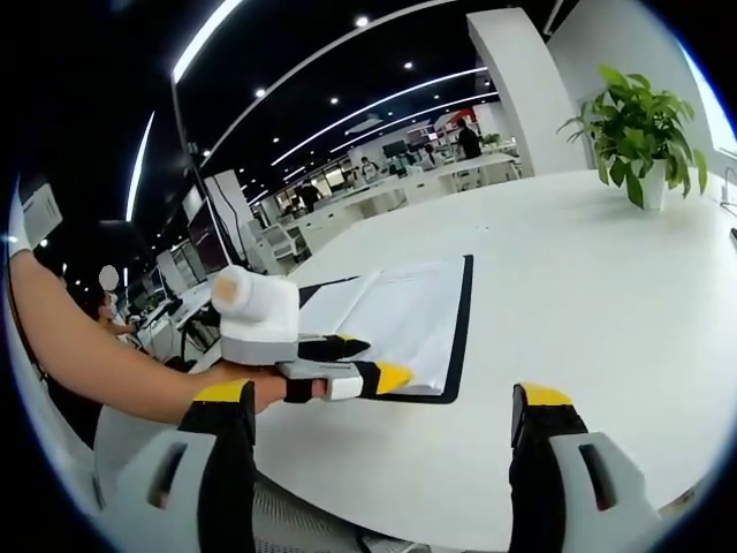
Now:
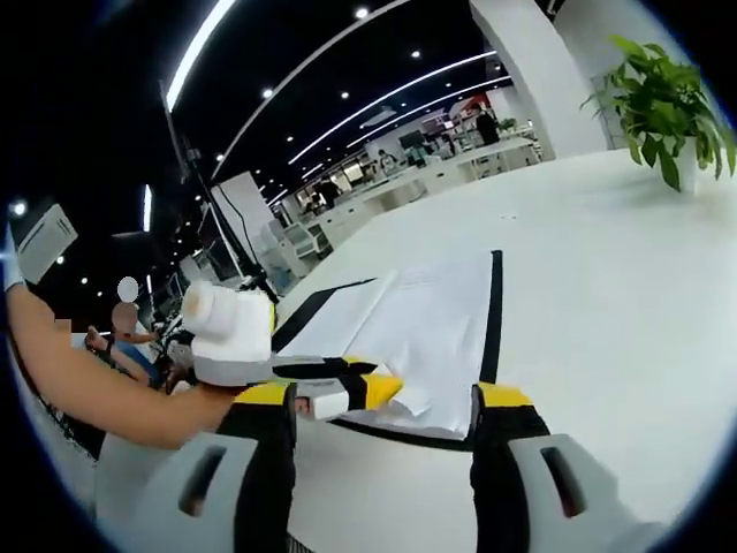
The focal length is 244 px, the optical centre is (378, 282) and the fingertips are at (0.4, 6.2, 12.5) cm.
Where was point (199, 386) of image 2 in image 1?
[223, 365]
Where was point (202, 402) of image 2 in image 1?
[223, 380]
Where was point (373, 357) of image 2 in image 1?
[364, 337]
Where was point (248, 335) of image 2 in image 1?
[280, 318]
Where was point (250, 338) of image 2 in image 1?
[282, 320]
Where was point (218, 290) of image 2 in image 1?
[252, 275]
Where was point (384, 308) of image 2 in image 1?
[369, 300]
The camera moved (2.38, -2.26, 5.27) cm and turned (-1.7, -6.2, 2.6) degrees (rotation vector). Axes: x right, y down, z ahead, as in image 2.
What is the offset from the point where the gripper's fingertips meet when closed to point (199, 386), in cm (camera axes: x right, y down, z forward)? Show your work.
Same point in image 1: (223, 365)
Lens distortion: too large to triangulate
Depth ≈ 14.7 cm
Right of the camera ≈ -14.8 cm
Down from the camera ≈ 8.6 cm
From the fingertips = (right, down, depth) - fingertips = (-14.8, 8.6, 14.7) - (0.4, 6.2, 12.5) = (-15.2, 2.4, 2.2) cm
Would the fingertips close on that exact spot? no
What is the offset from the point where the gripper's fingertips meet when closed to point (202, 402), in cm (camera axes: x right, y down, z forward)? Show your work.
Same point in image 1: (223, 380)
Lens distortion: too large to triangulate
Depth ≈ 13.7 cm
Right of the camera ≈ -14.0 cm
Down from the camera ≈ 9.5 cm
From the fingertips = (right, down, depth) - fingertips = (-14.0, 9.5, 13.7) - (0.4, 6.2, 12.5) = (-14.4, 3.3, 1.2) cm
Would the fingertips close on that exact spot? no
